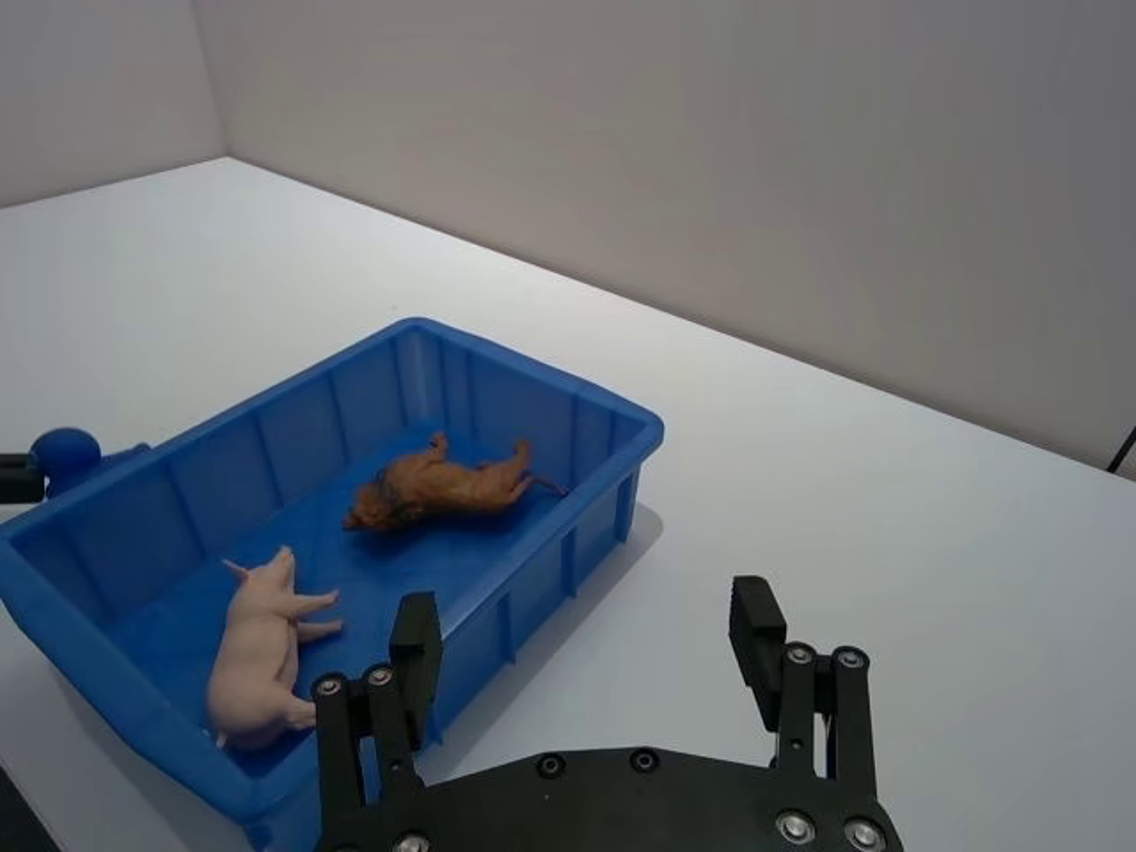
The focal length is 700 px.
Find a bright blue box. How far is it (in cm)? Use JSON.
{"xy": [116, 584], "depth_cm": 31.2}
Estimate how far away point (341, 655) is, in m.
0.314
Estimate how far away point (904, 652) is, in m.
0.326
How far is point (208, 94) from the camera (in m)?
0.825
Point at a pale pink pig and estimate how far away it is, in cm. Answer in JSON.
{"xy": [254, 705], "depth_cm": 26.0}
